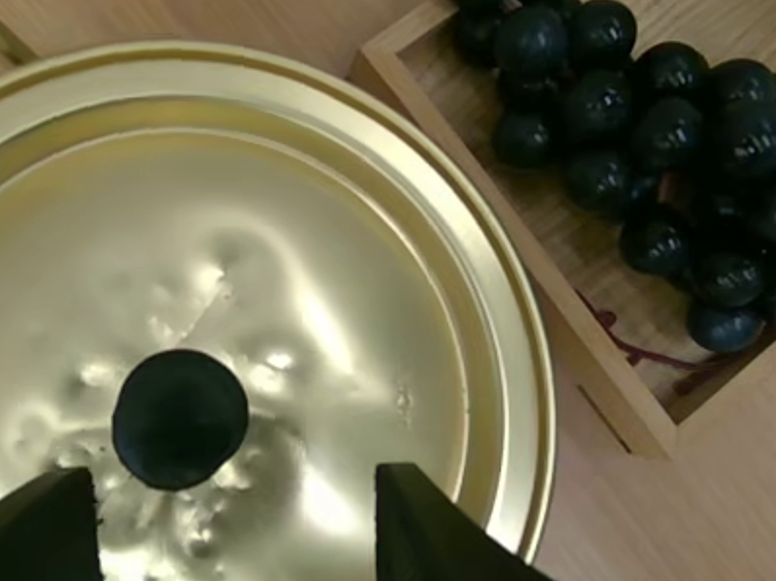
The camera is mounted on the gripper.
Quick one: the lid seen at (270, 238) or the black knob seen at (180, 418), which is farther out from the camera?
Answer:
I think the lid.
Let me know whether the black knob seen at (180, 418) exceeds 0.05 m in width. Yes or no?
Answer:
No
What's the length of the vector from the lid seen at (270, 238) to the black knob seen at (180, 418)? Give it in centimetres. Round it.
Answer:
My estimate is 5 cm.
